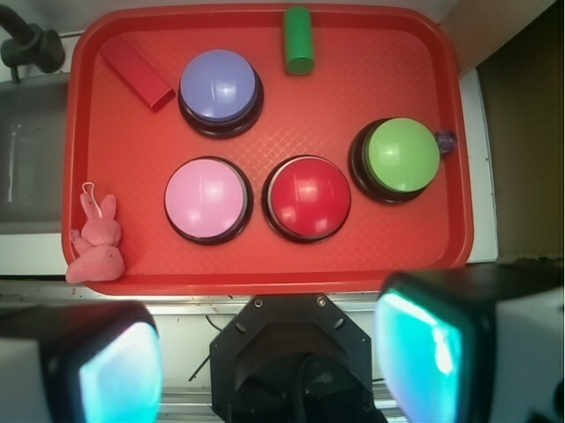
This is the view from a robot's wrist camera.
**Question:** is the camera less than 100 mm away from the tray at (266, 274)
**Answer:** no

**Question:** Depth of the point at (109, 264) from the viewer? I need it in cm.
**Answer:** about 27.4 cm

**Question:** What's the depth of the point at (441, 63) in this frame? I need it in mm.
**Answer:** about 302 mm

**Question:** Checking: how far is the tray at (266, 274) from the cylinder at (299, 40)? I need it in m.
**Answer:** about 0.244 m

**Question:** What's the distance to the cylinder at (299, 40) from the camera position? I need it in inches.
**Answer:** about 11.5 in

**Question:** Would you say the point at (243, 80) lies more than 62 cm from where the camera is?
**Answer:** no

